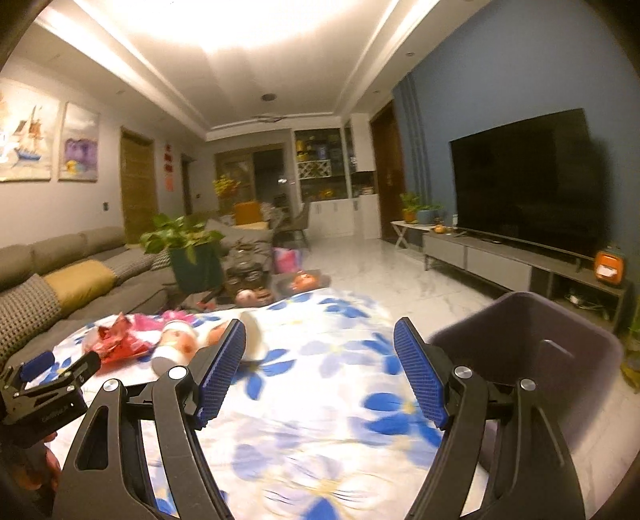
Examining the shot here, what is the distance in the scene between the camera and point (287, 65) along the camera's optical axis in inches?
98.89

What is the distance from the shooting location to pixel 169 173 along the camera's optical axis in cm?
356.0

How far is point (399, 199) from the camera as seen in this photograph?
3728 mm

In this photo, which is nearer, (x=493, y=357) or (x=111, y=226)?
(x=493, y=357)

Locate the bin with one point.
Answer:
(560, 360)

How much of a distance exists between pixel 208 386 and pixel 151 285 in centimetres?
181.3

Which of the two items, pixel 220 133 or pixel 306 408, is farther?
pixel 220 133

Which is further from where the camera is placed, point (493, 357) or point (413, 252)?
point (413, 252)

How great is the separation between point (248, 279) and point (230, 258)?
0.207 meters

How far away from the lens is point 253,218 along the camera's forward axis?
10.423 ft

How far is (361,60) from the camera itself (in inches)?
96.12

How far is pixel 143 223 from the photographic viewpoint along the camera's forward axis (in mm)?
2763

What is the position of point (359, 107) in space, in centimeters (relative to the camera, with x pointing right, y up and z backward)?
(72.0, 276.2, -376.7)

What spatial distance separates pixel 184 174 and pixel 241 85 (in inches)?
96.07

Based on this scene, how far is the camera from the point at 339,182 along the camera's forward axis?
5.056 m

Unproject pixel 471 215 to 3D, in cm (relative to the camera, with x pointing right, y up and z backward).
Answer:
(134.3, 40.2, -185.0)

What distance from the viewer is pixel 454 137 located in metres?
2.025

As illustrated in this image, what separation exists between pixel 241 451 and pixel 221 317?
359 millimetres
